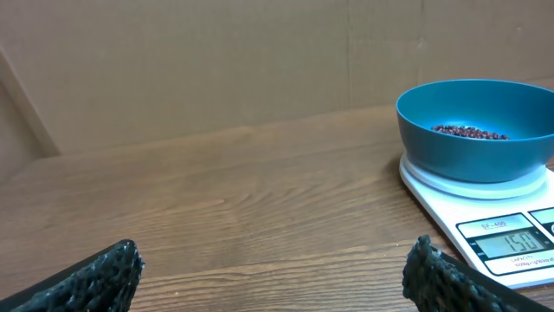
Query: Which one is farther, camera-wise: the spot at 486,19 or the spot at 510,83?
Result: That would be the spot at 486,19.
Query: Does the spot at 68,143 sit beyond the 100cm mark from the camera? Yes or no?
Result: no
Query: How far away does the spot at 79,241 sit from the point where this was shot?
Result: Depth: 37.1cm.
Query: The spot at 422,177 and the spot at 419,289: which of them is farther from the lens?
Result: The farther one is the spot at 422,177.
